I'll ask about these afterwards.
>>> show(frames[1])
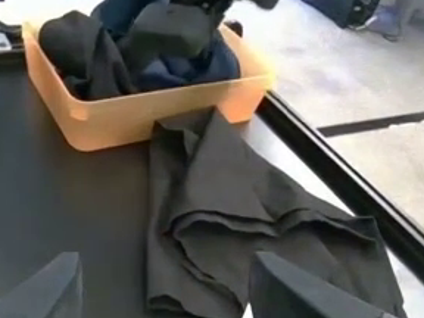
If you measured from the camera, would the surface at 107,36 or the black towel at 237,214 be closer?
the black towel at 237,214

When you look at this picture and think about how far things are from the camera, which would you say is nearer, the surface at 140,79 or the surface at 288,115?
the surface at 140,79

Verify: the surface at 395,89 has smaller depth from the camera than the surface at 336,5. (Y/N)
Y

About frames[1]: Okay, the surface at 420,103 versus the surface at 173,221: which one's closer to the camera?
the surface at 173,221

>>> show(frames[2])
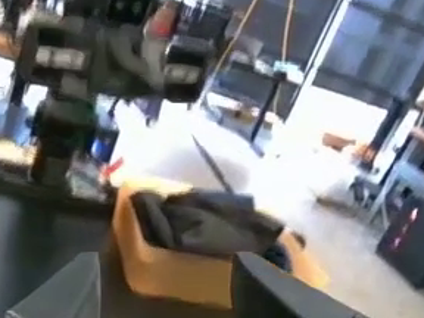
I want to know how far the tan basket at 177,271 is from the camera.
roughly 0.538 m

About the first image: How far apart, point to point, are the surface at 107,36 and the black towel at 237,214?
roughly 0.230 m

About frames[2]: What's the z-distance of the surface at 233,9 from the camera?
roughly 4.312 m

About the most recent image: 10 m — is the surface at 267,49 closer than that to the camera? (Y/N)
Y

